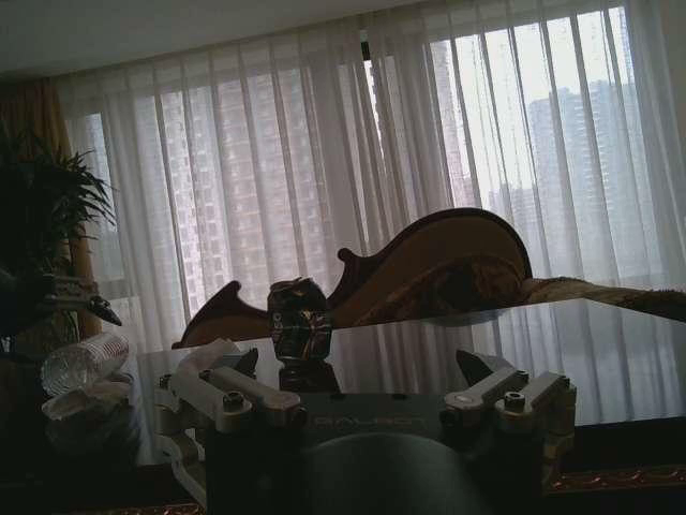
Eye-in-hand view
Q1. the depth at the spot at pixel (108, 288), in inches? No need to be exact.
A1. 107 in

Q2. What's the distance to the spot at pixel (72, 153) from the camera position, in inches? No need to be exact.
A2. 107 in

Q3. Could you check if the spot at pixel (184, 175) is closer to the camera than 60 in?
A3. no

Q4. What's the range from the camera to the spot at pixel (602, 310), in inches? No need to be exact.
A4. 22 in

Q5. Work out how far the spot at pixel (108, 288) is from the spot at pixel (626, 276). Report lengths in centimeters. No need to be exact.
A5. 317 cm

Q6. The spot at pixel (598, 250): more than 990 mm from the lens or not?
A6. yes

